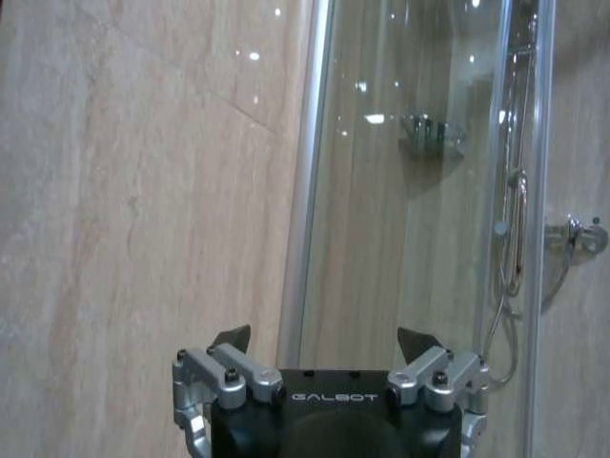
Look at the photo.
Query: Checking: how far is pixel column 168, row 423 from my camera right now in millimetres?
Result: 470
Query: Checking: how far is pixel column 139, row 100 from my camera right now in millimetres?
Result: 416
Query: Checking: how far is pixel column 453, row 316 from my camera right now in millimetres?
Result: 523
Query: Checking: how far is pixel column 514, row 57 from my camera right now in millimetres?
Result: 522
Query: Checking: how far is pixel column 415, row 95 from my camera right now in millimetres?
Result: 602
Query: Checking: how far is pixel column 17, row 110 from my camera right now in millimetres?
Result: 319
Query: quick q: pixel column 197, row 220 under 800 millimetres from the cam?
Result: Yes.
